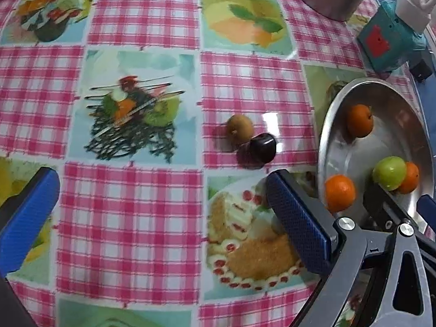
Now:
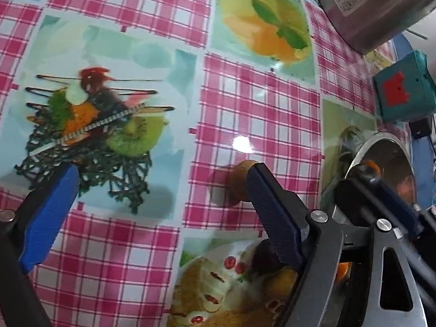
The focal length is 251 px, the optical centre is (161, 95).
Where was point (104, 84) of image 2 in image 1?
[135, 85]
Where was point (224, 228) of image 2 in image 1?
[236, 167]
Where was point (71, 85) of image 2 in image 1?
[114, 90]
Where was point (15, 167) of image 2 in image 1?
[85, 147]
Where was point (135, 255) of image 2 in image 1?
[173, 193]
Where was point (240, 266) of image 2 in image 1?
[256, 199]
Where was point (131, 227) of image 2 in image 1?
[168, 172]
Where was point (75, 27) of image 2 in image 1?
[110, 54]
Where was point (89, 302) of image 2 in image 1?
[144, 237]
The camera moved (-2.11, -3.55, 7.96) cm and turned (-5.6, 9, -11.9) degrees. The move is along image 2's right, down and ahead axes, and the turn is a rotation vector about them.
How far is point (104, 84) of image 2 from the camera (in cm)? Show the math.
In image 1: (135, 85)
Lens distortion: small
Corrected for the turn = (135, 85) rotated by (5.6, -9, 11.9) degrees = (99, 50)
Disparity in y = 50 - 84 = -34 px
Pixels from centre = 50 - 95 = -45 px
Depth = (focal length × move down - pixels from centre × move ahead) / disparity = (251 × (-3.55) - (-45) × 7.96) / (-34) = (-891.05 - (-358.2)) / (-34) = -532.85 / (-34) = 15.7 cm
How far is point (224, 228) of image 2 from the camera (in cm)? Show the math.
In image 1: (236, 167)
Lens distortion: too large to triangulate
Estimated depth ≈ 14.7 cm
